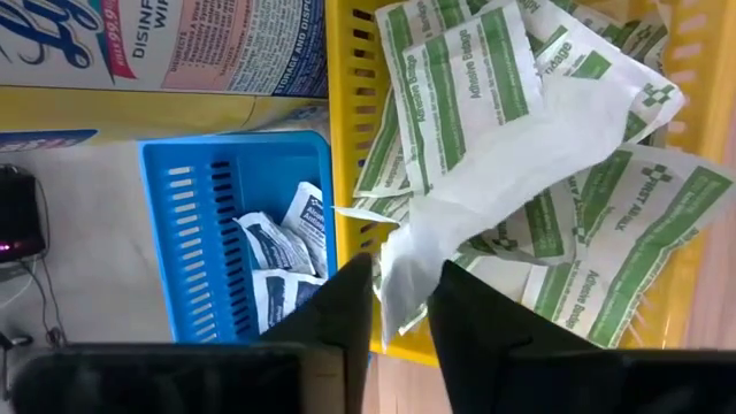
Does pushing the gripper 30 cm ahead make its fingertips undershoot the white packet seen at (277, 245)?
(A) Yes (B) No

(B) No

Going sideways, which direction moves the gripper toward the white packet seen at (277, 245): right or left?
(A) right (B) left

(B) left

i need to know: does the blue bin seen at (219, 177) go farther from the camera or closer to the camera when it's moved to the yellow bin seen at (698, 56)?
(A) farther (B) closer

(B) closer

To narrow the gripper's gap from the yellow bin seen at (698, 56), is a move to the left or to the right needed?
(A) left (B) right

(B) right

Which side should the gripper move toward to increase its distance from the blue bin seen at (219, 177)?
(A) left (B) right

(B) right

From the camera's view, to reach the blue bin seen at (219, 177), which way must the green-striped packet seen at (382, 179) travel horizontally?
(A) right (B) left

(B) left

compared to the green-striped packet seen at (382, 179), is the blue bin seen at (219, 177) farther from or closer to the camera?
(A) closer (B) farther

(B) farther

